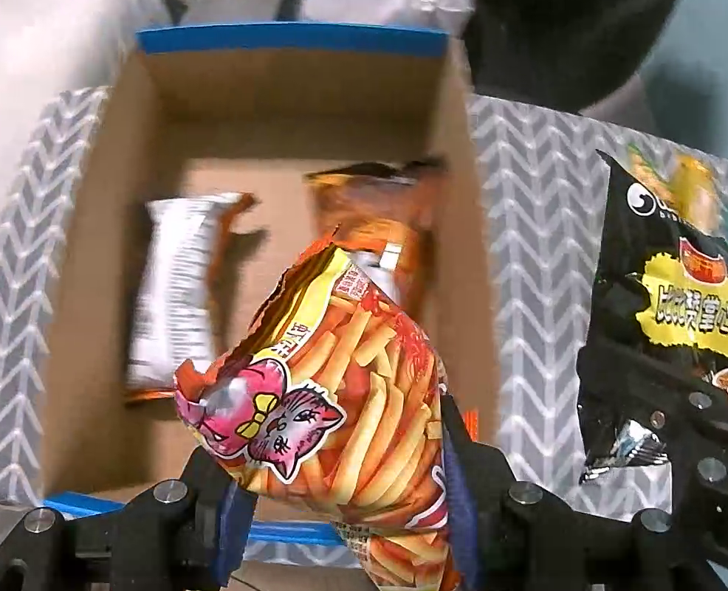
Input: Depth to the spot at column 51, row 386, please.
Output: 18.4 centimetres
Input: How far is the cardboard box near column 289, row 87 from the spot at column 297, row 181?
Output: 7.2 centimetres
Input: Guess how far the cardboard box near column 289, row 87 is from the lens.
Output: 30.6 centimetres
Input: Is the camera more than 3 centimetres away from the spot at column 617, row 542?
Output: yes
Input: Where along the depth axis is the spot at column 297, row 181, counting from the camera?
Output: 33.3 centimetres
Input: How far is the spot at column 51, row 386 located from the spot at column 617, row 542?
Output: 23.6 centimetres
